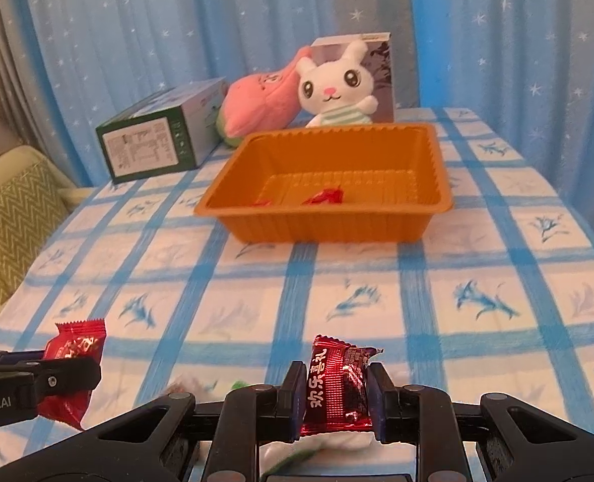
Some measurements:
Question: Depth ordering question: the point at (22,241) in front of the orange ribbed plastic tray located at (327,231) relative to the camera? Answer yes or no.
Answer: no

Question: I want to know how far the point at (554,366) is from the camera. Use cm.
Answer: 23.6 cm from the camera.

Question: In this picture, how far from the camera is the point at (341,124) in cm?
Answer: I'd estimate 56.7 cm.

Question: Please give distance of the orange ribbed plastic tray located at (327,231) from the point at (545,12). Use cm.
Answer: 68.4 cm

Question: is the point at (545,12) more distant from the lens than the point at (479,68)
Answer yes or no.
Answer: no

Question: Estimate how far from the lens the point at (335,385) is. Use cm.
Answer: The point at (335,385) sits about 13.0 cm away.

